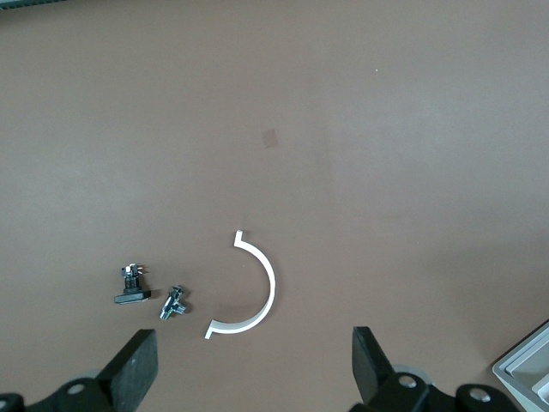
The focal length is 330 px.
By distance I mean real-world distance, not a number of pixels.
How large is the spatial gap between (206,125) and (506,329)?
0.638 meters

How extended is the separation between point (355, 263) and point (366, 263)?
20 mm

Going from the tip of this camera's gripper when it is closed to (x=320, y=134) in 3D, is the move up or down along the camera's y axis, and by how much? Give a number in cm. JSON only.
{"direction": "up", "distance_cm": 19.1}

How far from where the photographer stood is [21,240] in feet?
1.906

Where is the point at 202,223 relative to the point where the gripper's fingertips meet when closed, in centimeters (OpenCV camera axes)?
(-12.0, -3.8, 41.4)

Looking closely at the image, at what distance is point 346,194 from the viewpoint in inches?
22.65

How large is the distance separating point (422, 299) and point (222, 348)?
1.200ft

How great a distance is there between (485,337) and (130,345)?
648 mm

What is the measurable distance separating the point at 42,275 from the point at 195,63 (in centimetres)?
46.0

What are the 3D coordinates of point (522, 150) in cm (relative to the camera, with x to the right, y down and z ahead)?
(42.4, -10.2, 56.9)

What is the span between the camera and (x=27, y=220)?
579 mm

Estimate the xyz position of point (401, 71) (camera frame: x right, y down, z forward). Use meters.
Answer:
(0.211, -0.235, 0.563)

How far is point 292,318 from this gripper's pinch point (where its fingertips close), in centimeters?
44.5

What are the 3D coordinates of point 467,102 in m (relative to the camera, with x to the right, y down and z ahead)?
(0.326, -0.184, 0.565)

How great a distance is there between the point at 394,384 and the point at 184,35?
1.990ft

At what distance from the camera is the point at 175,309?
22.63 inches

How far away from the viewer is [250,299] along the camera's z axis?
586 mm

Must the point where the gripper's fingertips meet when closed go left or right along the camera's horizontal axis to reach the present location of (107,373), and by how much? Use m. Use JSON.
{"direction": "left", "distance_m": 0.049}

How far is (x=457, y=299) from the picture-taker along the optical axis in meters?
0.584

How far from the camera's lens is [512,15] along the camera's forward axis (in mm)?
556

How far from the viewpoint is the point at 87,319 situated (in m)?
0.589

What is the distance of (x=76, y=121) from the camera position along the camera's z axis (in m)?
0.569
